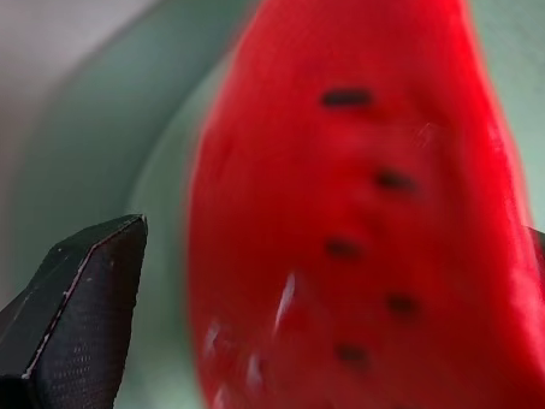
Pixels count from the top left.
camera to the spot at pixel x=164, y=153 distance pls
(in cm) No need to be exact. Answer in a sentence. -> The estimated depth of the spot at pixel x=164, y=153 from the camera is 12 cm.
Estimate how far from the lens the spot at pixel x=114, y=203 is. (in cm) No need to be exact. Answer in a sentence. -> The distance between the lens and the spot at pixel x=114, y=203 is 12 cm.
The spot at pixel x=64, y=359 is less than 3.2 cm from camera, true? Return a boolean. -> false
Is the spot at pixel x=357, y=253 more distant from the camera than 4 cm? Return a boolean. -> true
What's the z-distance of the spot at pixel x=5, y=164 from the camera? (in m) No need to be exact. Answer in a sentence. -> The spot at pixel x=5, y=164 sits 0.11 m from the camera.
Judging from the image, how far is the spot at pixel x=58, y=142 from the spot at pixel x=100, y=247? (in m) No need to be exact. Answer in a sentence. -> The spot at pixel x=58, y=142 and the spot at pixel x=100, y=247 sit about 0.05 m from each other.
